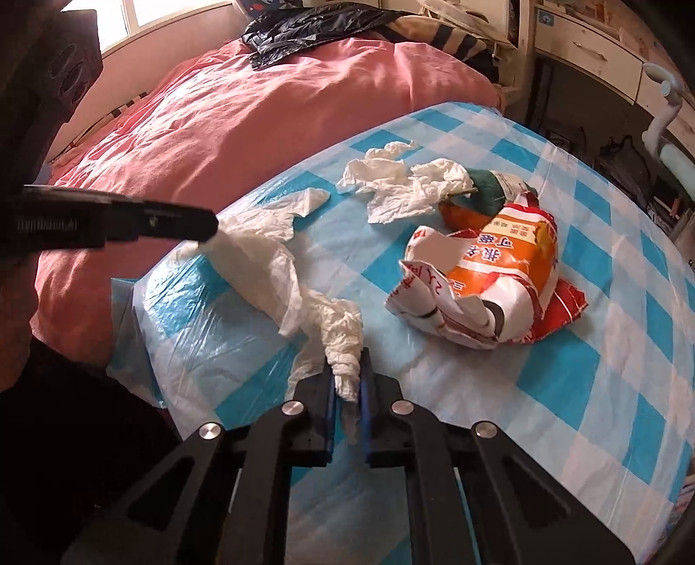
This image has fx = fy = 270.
Please tell me the depth of the surface at x=424, y=366 as seen from the camera.
[A] 12.5 centimeters [B] 54.0 centimeters [C] 26.0 centimeters [D] 6.0 centimeters
A

How far away from the viewer does the surface at x=381, y=221 sit?
[A] 11.1 centimeters [B] 16.4 centimeters
B

Between the surface at x=551, y=304 and the surface at x=375, y=490, which is further from where the shot was taken?
[A] the surface at x=375, y=490 [B] the surface at x=551, y=304
B

Next: the surface at x=467, y=414 or the surface at x=443, y=455, which is closer to the camera?
[A] the surface at x=443, y=455 [B] the surface at x=467, y=414
A

Tell me how far into the scene the surface at x=210, y=171 sits, measured from the camera.
[A] 21.0 centimeters [B] 12.8 centimeters
A

